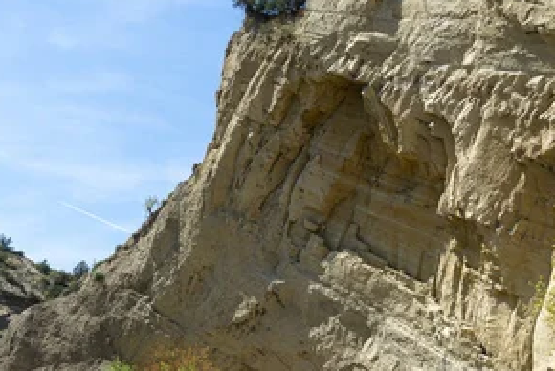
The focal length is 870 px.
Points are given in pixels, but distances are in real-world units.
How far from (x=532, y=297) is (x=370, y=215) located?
24.6 ft

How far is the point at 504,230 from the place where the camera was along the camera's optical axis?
24.6m

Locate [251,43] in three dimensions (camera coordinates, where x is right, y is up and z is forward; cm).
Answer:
(-105, 552, 3450)

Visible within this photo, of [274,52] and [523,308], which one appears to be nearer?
[523,308]

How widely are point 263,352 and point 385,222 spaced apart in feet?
21.3

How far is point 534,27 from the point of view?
78.9 ft

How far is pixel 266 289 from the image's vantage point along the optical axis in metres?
31.5

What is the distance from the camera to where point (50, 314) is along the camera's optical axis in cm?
3819

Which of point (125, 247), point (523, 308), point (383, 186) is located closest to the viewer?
point (523, 308)

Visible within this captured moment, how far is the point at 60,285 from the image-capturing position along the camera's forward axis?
2566 inches

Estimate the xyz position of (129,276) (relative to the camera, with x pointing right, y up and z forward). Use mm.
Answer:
(-6195, -3795, 35915)

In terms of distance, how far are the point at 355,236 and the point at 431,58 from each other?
6740 millimetres

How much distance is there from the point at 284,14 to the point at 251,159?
5.86 meters

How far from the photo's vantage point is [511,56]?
969 inches

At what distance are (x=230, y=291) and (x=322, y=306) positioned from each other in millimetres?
4284

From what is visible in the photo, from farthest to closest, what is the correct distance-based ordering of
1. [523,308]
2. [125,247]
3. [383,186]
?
[125,247], [383,186], [523,308]

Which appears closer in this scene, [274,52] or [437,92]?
[437,92]

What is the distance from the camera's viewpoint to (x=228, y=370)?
32.3 metres

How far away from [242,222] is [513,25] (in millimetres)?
12775

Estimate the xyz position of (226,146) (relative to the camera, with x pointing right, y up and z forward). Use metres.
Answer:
(-1.99, 1.51, 34.03)

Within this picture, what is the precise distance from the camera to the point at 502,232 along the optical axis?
24634mm

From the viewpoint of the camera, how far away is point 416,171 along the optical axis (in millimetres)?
29053

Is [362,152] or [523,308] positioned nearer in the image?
[523,308]
